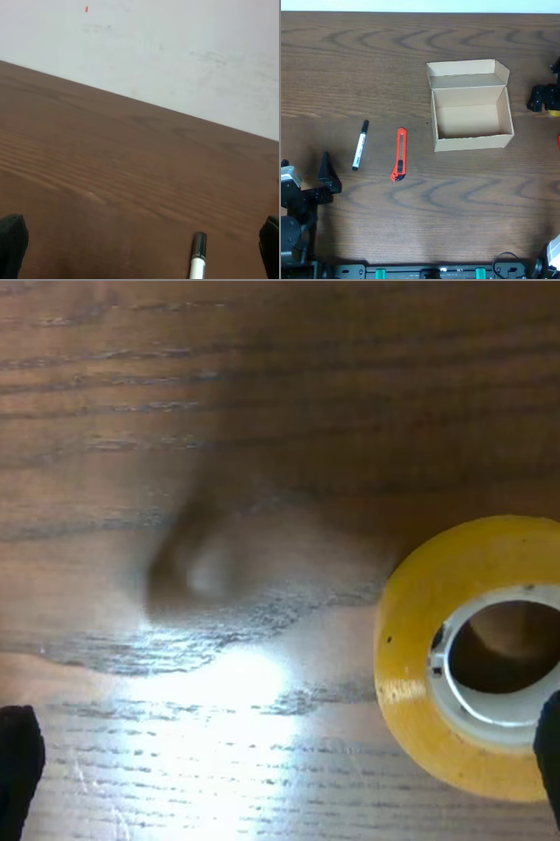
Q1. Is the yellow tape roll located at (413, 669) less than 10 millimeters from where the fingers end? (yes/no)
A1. no

